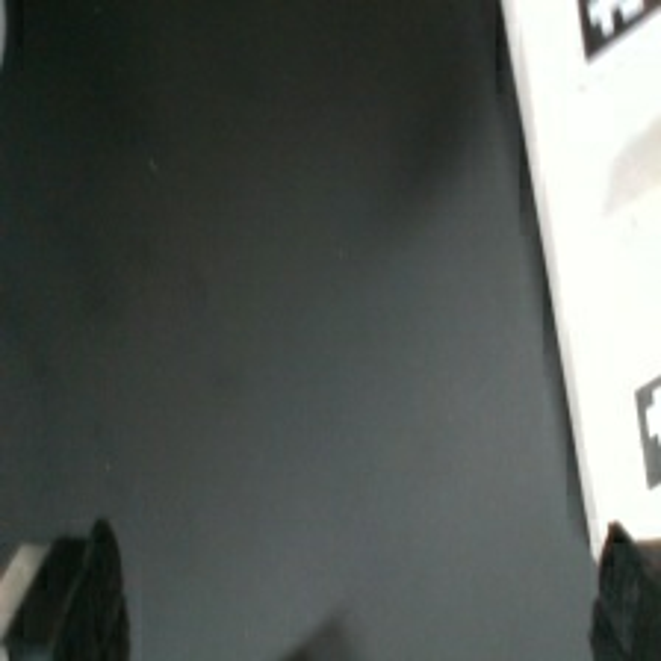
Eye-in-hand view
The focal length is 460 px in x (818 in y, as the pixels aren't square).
Measured from the camera, the spot at <4, 503> is 16.5 centimeters away.
Looking through the camera, the spot at <388, 54> is about 13.4 centimeters away.
The estimated distance from the spot at <606, 231> to the spot at <520, 476> is 5.1 centimeters.
The camera is separated from the spot at <573, 205> by 13.7 centimeters.
The estimated depth of the spot at <520, 476> from the camera is 15.6 centimeters.
The camera depth at the spot at <340, 370> is 15.1 centimeters.
From where the picture was taken, the spot at <606, 231> is about 13.6 centimeters away.
The estimated depth of the spot at <473, 373> from the camera is 15.0 centimeters.
